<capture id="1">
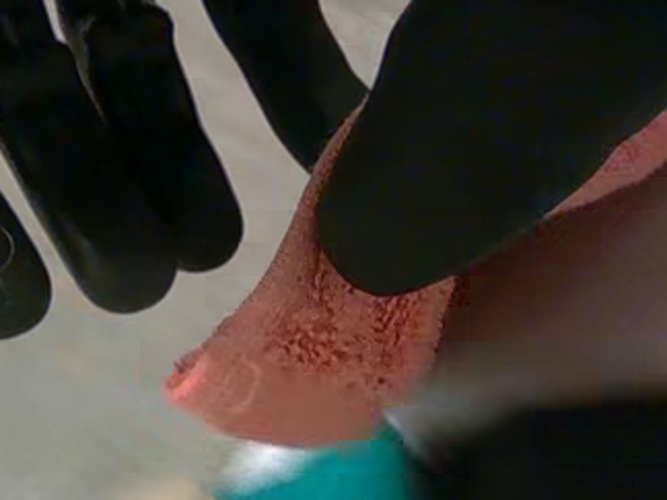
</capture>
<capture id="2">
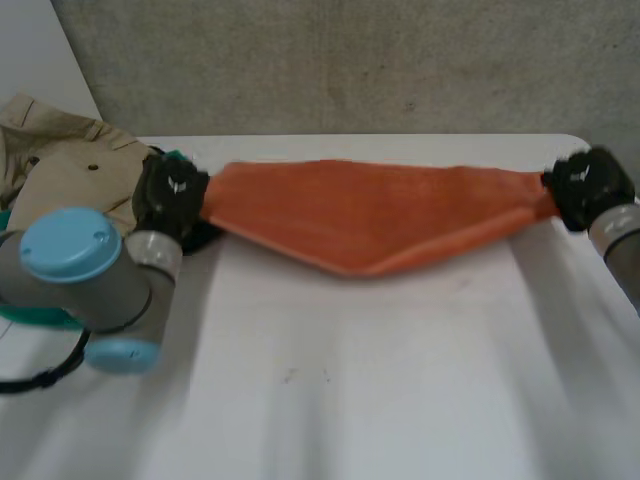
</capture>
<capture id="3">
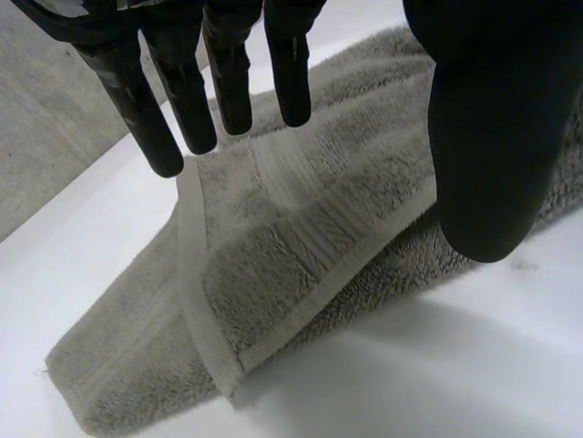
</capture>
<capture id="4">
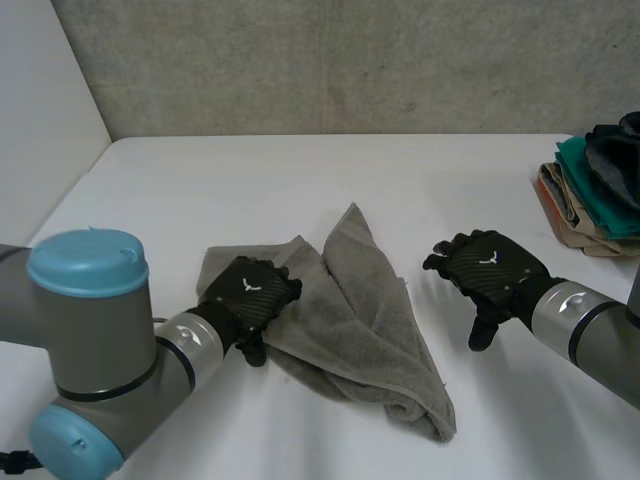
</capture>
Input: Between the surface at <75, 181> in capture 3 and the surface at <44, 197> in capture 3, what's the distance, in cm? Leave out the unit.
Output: 5.7
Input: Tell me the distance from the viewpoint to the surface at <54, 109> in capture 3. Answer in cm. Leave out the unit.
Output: 58.8
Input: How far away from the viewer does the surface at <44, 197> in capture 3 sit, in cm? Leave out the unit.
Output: 59.8
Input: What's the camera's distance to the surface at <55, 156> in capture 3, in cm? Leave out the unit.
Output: 59.9
